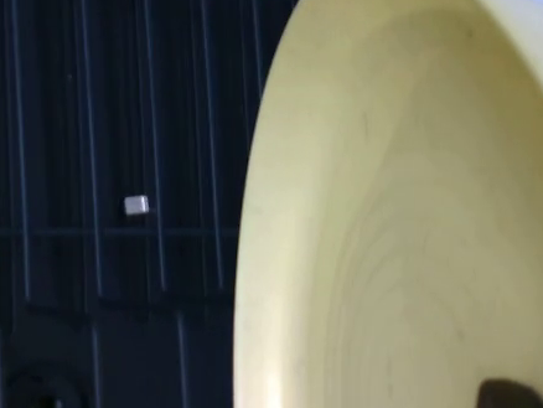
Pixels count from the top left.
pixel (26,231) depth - 13.4 inches.
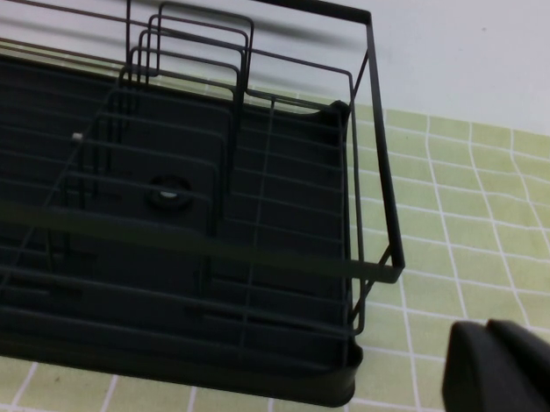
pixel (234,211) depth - 18.6 inches.
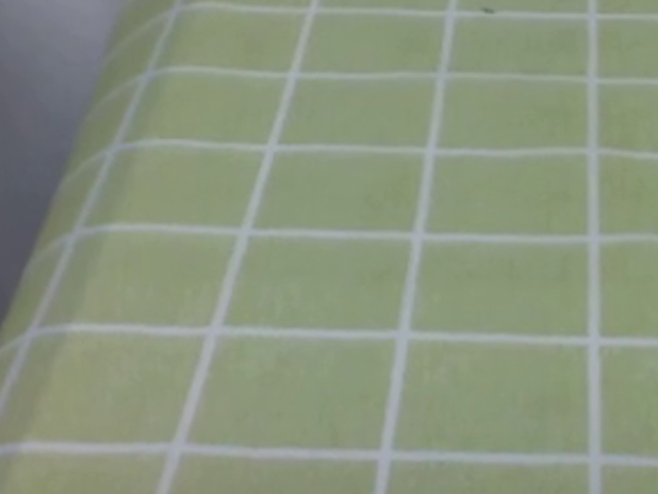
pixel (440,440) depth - 11.9 inches.
